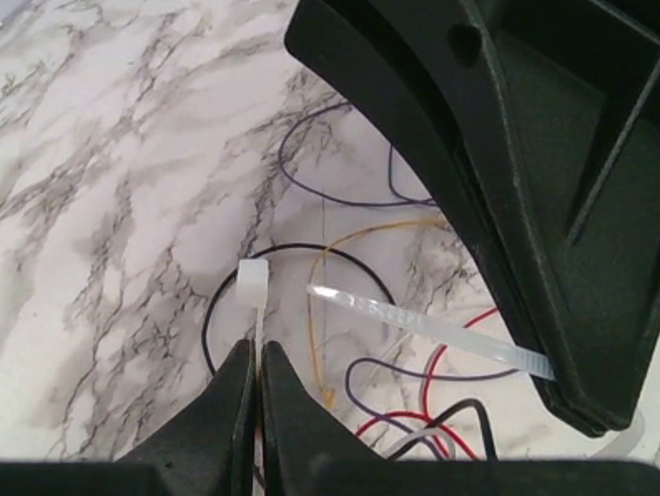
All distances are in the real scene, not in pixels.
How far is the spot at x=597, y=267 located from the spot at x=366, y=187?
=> About 10.9 in apart.
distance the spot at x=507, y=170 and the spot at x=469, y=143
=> About 0.5 in apart.
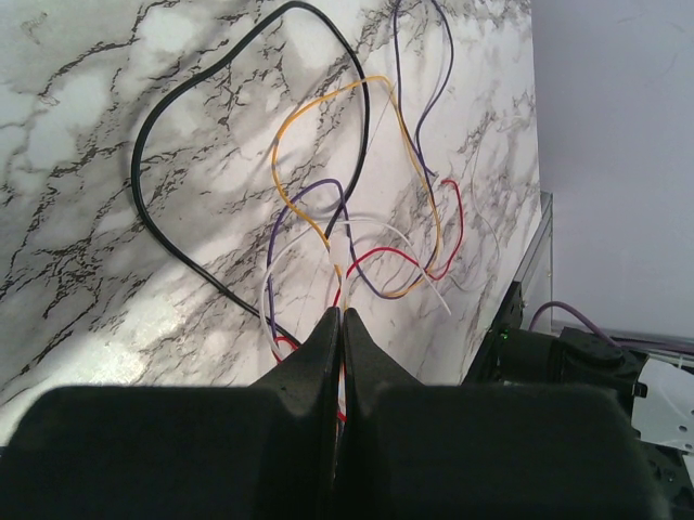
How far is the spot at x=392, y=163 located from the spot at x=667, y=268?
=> About 24.1 in apart.
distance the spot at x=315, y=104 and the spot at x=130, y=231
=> About 4.4 in apart.
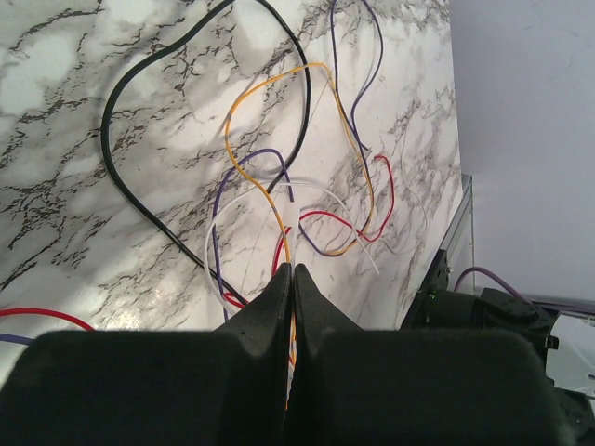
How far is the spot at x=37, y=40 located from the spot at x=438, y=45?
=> About 18.3 in apart.
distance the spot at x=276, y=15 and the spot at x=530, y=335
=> About 14.8 in apart.
